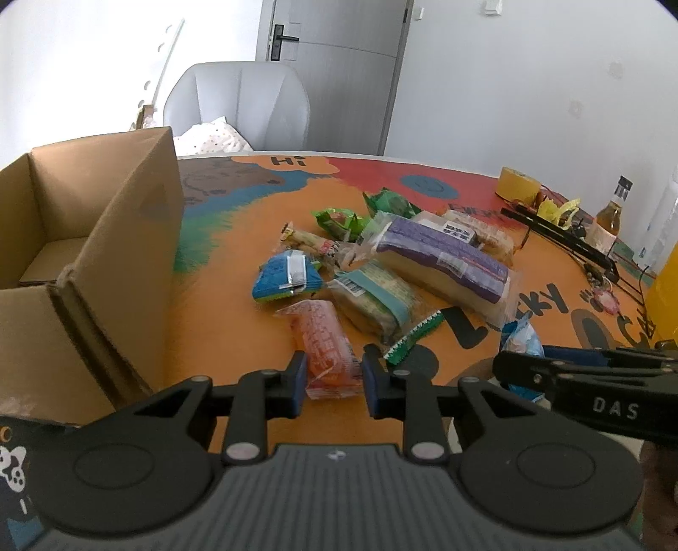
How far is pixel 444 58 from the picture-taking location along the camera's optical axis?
3.923ft

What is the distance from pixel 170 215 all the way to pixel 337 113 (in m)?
1.881

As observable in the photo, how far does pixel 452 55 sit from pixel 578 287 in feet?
4.556

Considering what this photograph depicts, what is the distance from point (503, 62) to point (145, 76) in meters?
1.778

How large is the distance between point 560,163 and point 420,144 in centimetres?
93.2

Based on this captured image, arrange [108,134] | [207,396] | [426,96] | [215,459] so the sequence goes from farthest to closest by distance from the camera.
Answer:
1. [426,96]
2. [108,134]
3. [207,396]
4. [215,459]

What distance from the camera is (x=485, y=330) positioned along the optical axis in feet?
0.740

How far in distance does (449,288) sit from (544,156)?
90.2 cm

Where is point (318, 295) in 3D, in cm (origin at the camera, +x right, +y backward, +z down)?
(-1.1, -21.4, 0.8)

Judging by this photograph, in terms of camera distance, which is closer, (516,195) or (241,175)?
(241,175)

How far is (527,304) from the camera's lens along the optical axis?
260 mm

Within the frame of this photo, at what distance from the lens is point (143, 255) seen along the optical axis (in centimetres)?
13.9

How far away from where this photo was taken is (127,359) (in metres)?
0.102

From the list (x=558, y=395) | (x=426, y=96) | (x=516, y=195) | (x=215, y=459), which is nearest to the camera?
(x=215, y=459)

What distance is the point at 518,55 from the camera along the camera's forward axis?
76.5 centimetres

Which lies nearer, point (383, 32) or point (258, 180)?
point (258, 180)

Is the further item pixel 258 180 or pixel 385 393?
pixel 258 180

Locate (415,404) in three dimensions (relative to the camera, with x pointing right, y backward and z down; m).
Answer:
(0.022, -0.082, 0.034)

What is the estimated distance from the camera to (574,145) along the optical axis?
660 mm

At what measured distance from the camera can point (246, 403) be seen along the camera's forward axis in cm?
8.1

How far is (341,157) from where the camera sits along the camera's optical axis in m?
0.510

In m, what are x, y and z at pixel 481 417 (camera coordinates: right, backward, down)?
(0.037, -0.070, 0.034)

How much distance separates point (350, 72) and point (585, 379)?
2017 millimetres
